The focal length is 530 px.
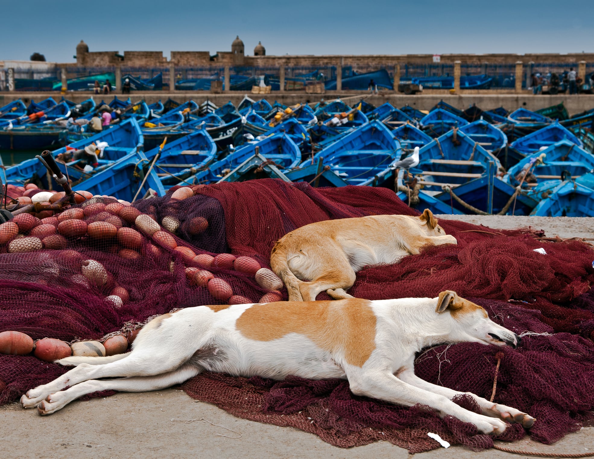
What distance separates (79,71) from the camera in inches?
1836

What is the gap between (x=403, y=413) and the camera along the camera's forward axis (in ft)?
10.2

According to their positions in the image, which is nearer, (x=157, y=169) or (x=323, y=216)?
(x=323, y=216)

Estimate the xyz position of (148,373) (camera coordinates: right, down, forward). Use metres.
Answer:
(-0.95, 0.92, 3.37)

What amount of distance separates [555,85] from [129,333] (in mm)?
35741

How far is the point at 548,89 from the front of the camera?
111 ft

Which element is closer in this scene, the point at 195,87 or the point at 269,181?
the point at 269,181

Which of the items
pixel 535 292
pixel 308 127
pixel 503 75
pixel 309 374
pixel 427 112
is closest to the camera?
pixel 309 374

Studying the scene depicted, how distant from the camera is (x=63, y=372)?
137 inches

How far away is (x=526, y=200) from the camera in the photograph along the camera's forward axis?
11.4 m

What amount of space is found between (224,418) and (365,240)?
300cm

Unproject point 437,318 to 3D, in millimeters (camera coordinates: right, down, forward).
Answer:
(965, 613, 3623)

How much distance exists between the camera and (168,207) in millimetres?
5844

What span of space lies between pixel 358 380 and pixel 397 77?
37.8 meters

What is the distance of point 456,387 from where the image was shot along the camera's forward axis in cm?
343

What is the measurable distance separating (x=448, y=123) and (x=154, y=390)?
77.9ft

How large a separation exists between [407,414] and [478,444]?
420 mm

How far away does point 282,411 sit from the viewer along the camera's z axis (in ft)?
10.6

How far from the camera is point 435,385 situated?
11.0ft

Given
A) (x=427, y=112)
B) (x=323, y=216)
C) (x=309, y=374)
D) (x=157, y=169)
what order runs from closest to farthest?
(x=309, y=374) → (x=323, y=216) → (x=157, y=169) → (x=427, y=112)

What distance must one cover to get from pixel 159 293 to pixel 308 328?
4.83ft

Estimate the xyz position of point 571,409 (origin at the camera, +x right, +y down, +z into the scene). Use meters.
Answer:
(1.65, 1.08, 3.17)

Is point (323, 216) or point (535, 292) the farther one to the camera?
point (323, 216)
